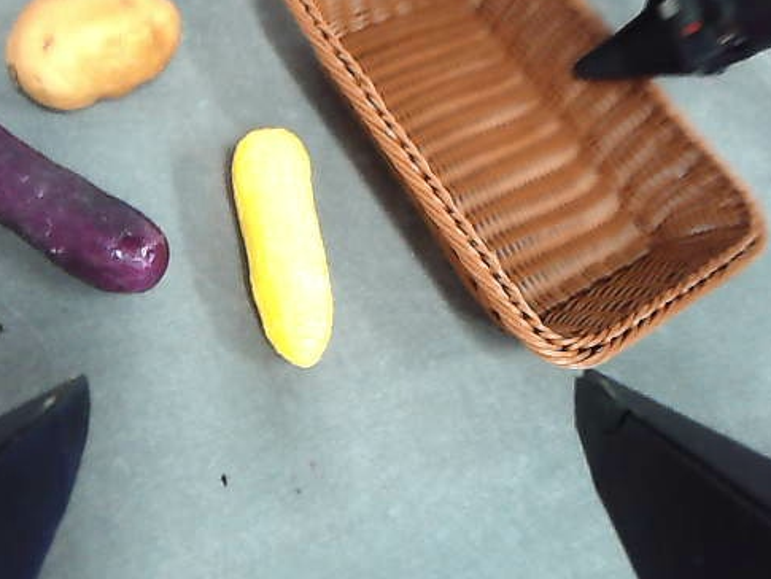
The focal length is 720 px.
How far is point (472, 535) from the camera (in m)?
0.356
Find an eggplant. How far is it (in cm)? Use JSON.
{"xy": [29, 186], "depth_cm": 33.5}
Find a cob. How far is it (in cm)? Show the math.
Position in the image: (283, 245)
Edge pixels: (262, 128), (304, 367)
Size in pixels = sqrt((304 - 262)**2 + (367 - 128)**2) = 243 px
Real size ~ 13.2 cm
Distance = focal length * real size / size in pixels = 720 * 13.2 / 243 = 39.1 cm
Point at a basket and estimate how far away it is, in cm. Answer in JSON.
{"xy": [498, 139], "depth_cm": 48.7}
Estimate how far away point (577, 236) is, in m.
0.460
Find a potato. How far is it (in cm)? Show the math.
Position in the image: (92, 42)
Edge pixels: (9, 64), (179, 12)
Size in pixels = sqrt((179 - 9)**2 + (64 - 12)**2) = 178 px
Real size ~ 9.4 cm
Distance = focal length * real size / size in pixels = 720 * 9.4 / 178 = 38.0 cm
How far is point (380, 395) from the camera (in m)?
0.377
